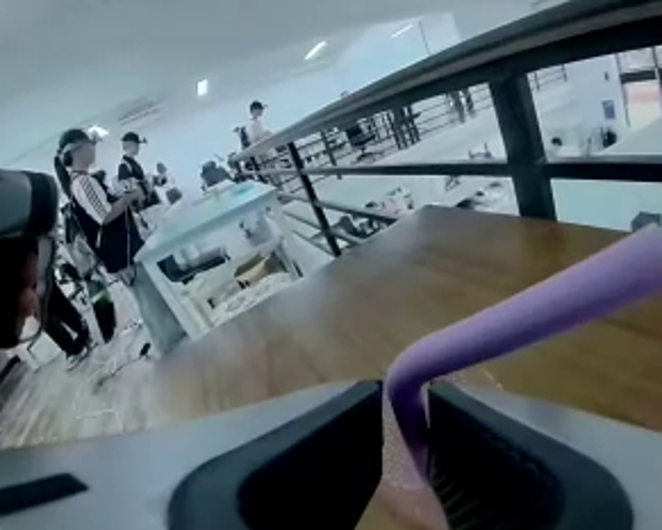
1. From where this photo was taken, how far away is pixel (96, 58)?
A. 1713 mm
B. 7088 mm
C. 3484 mm
C
2. From where this photo was taken, how far away is pixel (456, 76)?
A. 933 mm
B. 530 mm
B
3. From where this photo was taken, how far away is pixel (367, 280)?
A. 540 mm
B. 757 mm
A
4. From where this photo was taken, how far away is pixel (121, 85)?
A. 909 mm
B. 1856 mm
C. 3791 mm
C
5. From where this photo was taken, how far away is pixel (164, 3)?
A. 7324 mm
B. 1582 mm
C. 15762 mm
D. 3404 mm
D
6. From where this photo was taken, how far away is pixel (219, 378)?
A. 139 mm
B. 257 mm
C. 75 mm
D. 476 mm
D
7. Please tell me the depth of pixel (442, 62) as seen from the camera.
A. 541 mm
B. 988 mm
A
8. For the log: distance between pixel (442, 62) and pixel (219, 378)?
A. 643 mm
B. 293 mm
A
